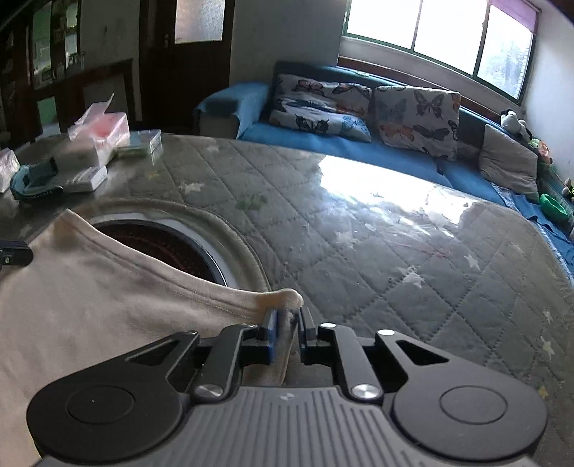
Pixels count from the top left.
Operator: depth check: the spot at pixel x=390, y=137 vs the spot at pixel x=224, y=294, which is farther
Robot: the spot at pixel x=390, y=137
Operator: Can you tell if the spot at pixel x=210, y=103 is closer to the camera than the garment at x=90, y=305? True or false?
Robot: false
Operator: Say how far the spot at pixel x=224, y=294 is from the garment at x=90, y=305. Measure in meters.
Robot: 0.112 m
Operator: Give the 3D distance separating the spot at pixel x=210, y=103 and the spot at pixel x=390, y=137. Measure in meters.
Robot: 1.078 m
